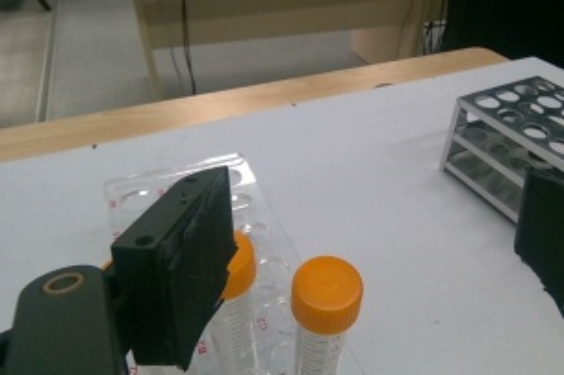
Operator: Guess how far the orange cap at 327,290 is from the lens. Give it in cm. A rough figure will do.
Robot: It's 11 cm away.
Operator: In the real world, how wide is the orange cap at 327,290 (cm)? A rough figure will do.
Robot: 2 cm or so.
